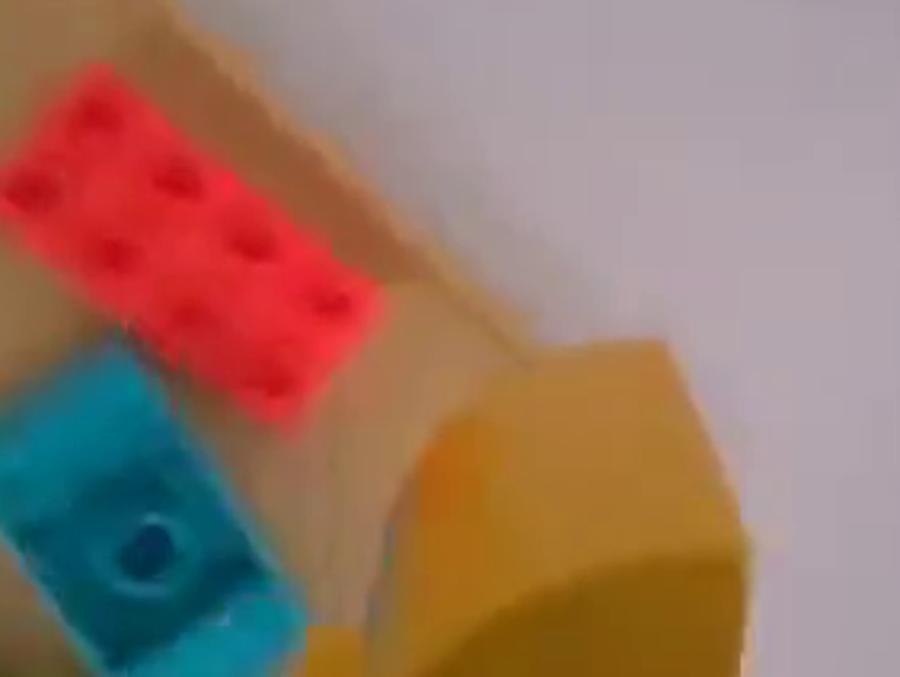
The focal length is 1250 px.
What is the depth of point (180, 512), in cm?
20.2
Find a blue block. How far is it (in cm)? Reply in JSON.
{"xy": [167, 585], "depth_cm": 20.1}
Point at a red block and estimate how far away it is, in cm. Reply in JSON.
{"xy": [110, 196], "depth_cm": 20.7}
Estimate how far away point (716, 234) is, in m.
0.247
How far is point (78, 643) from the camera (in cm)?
19.6
